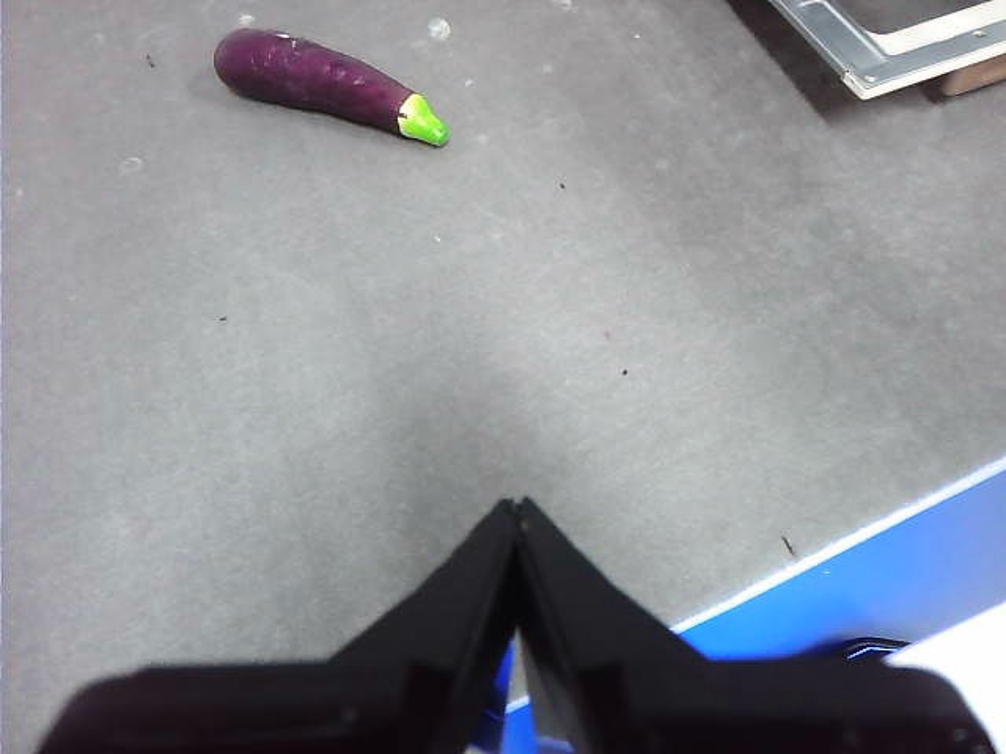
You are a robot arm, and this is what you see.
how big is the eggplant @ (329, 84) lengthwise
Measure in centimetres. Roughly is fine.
15
